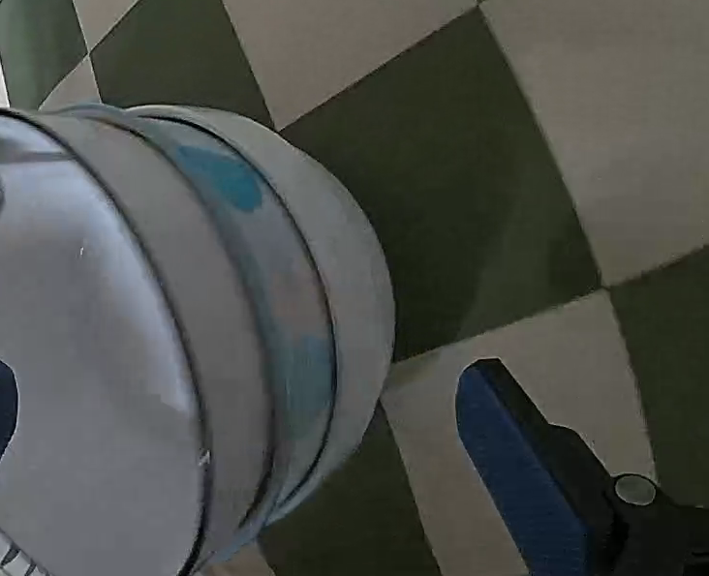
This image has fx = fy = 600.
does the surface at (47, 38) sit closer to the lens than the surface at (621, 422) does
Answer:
no
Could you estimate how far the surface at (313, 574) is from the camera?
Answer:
218 mm
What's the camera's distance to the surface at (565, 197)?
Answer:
148 mm
